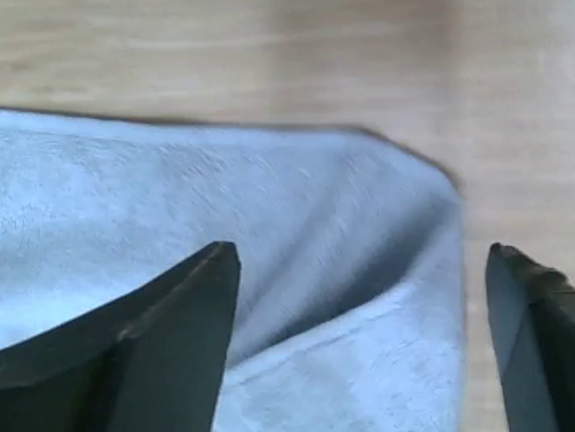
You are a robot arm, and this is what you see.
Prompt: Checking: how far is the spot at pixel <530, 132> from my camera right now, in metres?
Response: 0.200

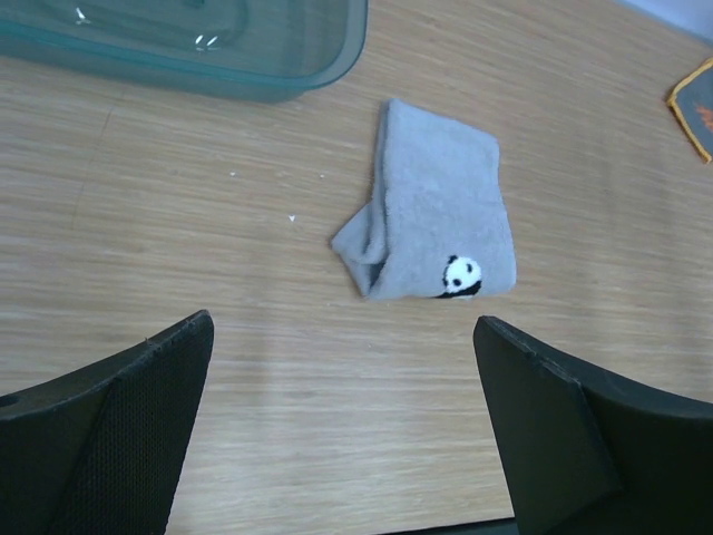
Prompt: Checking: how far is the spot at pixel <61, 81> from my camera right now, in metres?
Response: 0.341

